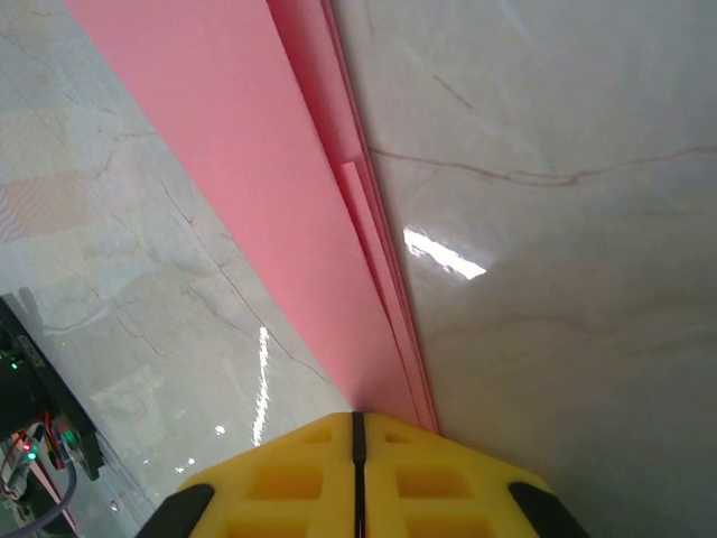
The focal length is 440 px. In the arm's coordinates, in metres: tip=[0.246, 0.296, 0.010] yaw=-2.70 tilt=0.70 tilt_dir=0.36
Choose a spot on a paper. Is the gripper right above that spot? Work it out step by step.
Paper: at (259, 168)
Going straight down, the gripper lands at: (367, 430)
Gap right in the picture ≈ -0.023 m
Gap up in the picture ≈ 0.054 m
Picture right, in the arm's axes = (cos(yaw), sin(yaw)) = (cos(-2.70), sin(-2.70)) = (-0.904, -0.427)
Picture up, in the arm's axes = (-sin(yaw), cos(yaw)) = (0.427, -0.904)
Move = gap right * picture right + gap up * picture up = -0.023 * (-0.904, -0.427) + 0.054 * (0.427, -0.904) = (0.044, -0.039) m
Target = tip + move = (0.246, 0.296) + (0.044, -0.039) = (0.290, 0.257) m
Distance to move = sqrt(0.044^2 + (-0.039)^2) = 0.059 m
Lined up (within 0.02 m)? 0.059 >= 0.02, so no
